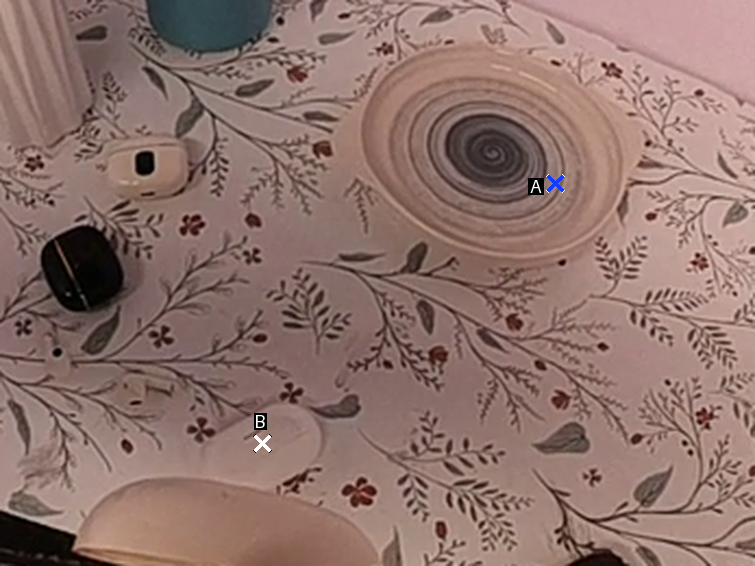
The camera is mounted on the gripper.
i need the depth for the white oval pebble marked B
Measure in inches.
The white oval pebble marked B sits about 14.5 in away.

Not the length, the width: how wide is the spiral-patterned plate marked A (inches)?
7.2 in or so.

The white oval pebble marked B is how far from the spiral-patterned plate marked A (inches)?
I'd say 10.3 in.

